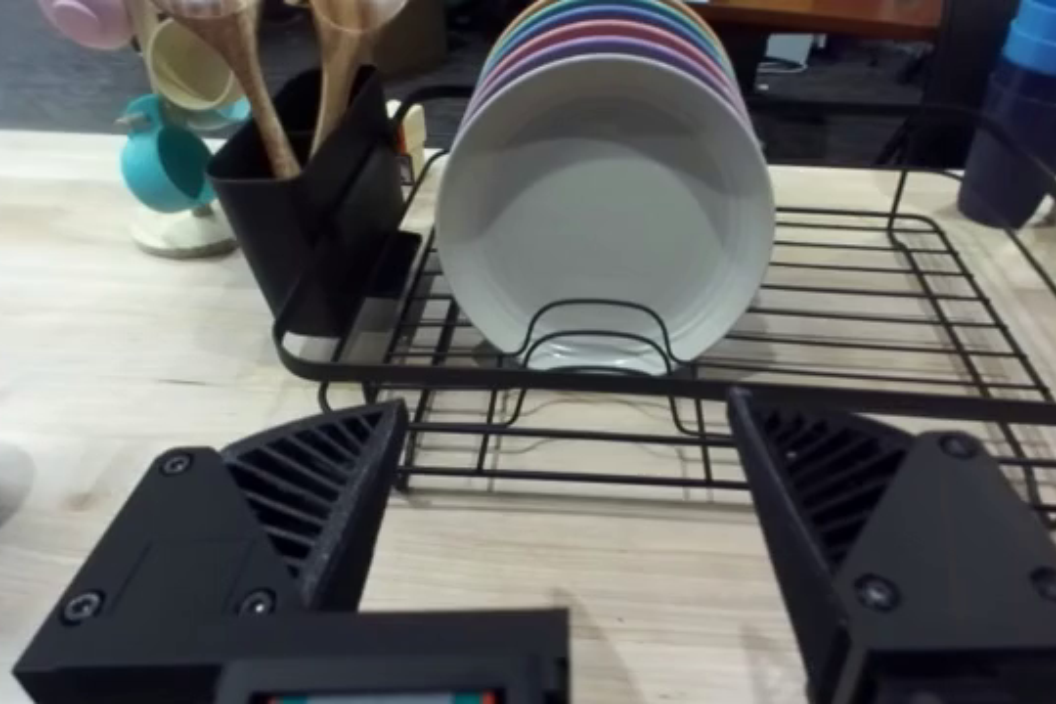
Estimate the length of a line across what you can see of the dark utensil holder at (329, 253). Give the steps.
Actual size ~ 13.0 cm
Edge pixels: (278, 93), (369, 296)
Size in the image = sqrt((369 - 278)**2 + (296 - 93)**2) = 222 px
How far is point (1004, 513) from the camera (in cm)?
12.4
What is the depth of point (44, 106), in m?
3.012
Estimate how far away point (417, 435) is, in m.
0.379
